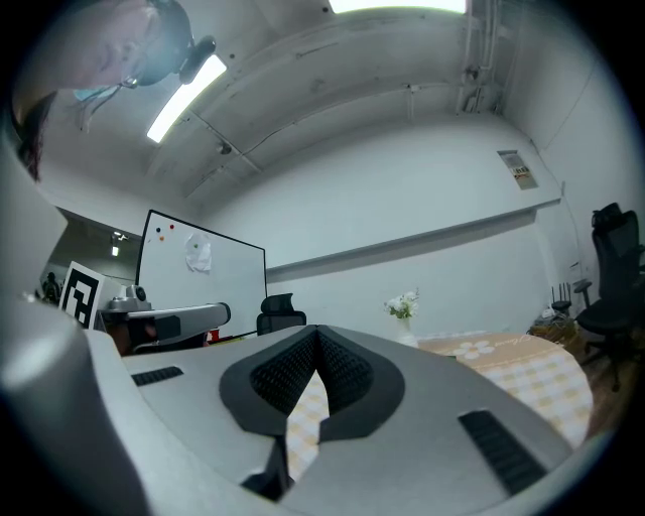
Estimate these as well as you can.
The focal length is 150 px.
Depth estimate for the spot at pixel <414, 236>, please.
about 1.21m

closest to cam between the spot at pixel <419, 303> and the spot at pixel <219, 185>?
the spot at pixel <419, 303>

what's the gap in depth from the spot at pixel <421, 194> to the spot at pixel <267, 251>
about 0.52m

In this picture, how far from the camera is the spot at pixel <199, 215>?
about 2.56m

